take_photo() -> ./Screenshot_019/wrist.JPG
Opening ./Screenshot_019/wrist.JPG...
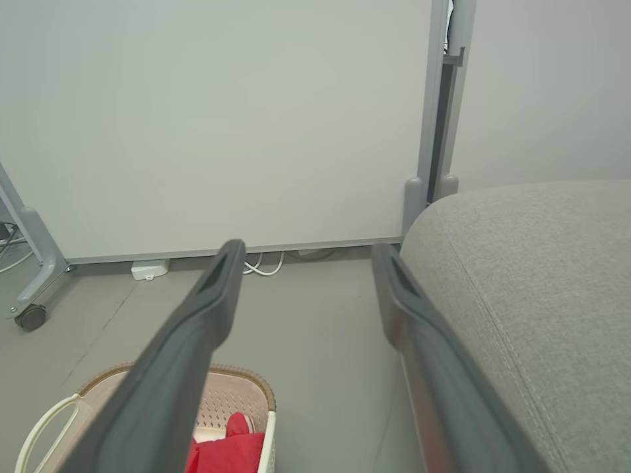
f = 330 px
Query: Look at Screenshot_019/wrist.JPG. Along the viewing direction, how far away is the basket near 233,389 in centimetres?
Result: 46.7 centimeters
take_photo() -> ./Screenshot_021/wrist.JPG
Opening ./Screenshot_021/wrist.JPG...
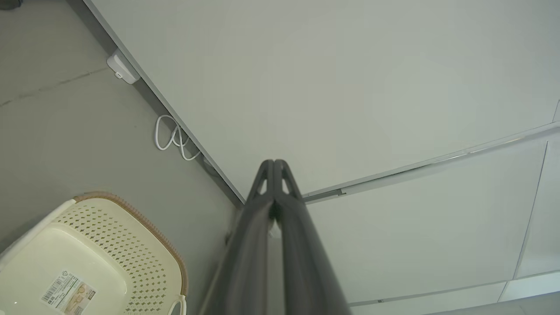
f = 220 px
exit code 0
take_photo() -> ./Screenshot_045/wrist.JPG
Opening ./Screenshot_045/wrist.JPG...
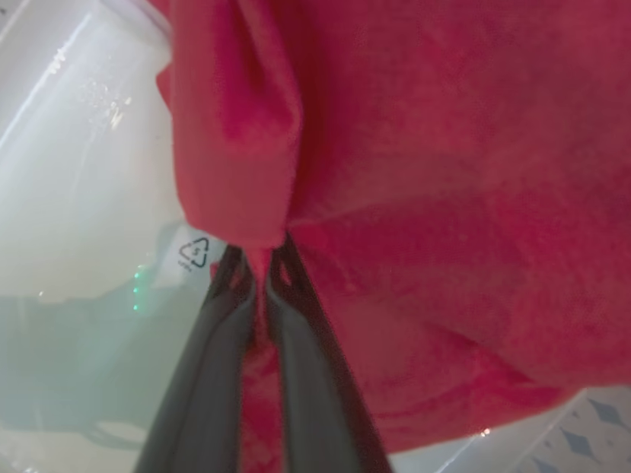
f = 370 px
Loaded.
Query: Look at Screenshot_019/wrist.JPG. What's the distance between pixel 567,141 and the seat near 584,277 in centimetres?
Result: 58.1 centimeters
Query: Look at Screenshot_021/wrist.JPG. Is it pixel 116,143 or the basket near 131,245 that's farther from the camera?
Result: pixel 116,143
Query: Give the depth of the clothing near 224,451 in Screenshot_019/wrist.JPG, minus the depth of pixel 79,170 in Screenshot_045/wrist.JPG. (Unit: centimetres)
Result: 30.2 centimeters
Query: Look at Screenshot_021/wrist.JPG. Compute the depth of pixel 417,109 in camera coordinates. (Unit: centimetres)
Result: 68.4 centimeters
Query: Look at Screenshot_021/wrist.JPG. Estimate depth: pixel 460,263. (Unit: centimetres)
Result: 119.5 centimeters
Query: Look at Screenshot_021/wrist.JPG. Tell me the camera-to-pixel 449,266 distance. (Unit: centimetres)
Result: 121.3 centimeters
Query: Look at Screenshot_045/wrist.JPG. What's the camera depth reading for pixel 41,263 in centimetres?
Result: 11.0 centimeters
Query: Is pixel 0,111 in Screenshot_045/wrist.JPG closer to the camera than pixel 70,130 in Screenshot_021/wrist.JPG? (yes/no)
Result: yes
